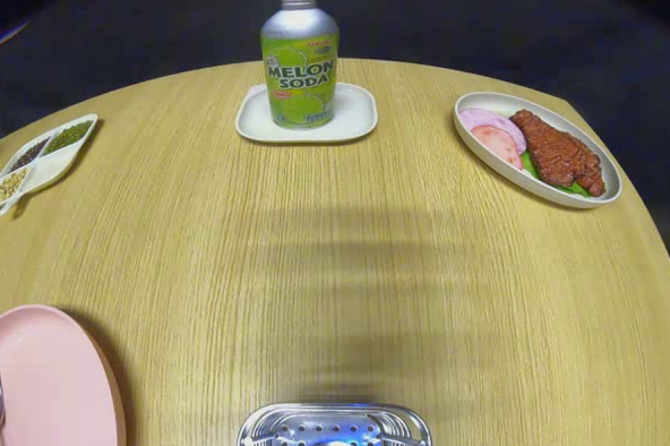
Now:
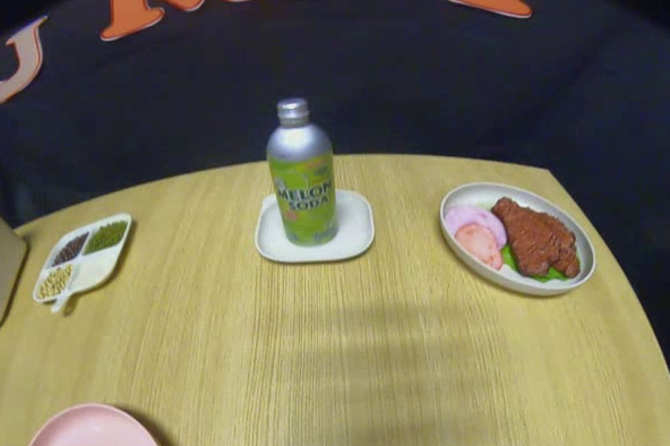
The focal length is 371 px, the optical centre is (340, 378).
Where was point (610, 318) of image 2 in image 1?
[632, 246]
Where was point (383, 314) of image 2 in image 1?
[384, 200]
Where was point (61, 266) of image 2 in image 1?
[16, 171]
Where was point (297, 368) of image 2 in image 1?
[277, 257]
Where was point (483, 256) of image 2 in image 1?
[502, 156]
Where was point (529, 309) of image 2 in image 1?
[551, 218]
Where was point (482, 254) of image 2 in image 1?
[500, 154]
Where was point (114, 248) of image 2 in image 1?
[74, 145]
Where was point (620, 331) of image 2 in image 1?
[642, 261]
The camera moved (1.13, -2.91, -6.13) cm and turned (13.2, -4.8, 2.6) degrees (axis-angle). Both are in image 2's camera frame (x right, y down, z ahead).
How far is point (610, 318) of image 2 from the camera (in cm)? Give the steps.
Match in image 1: (632, 246)
Lens distortion: too large to triangulate
Estimated depth ≈ 33.5 cm
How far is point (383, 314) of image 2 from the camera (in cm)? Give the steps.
Match in image 1: (384, 200)
Lens distortion: too large to triangulate
Estimated depth ≈ 35.0 cm
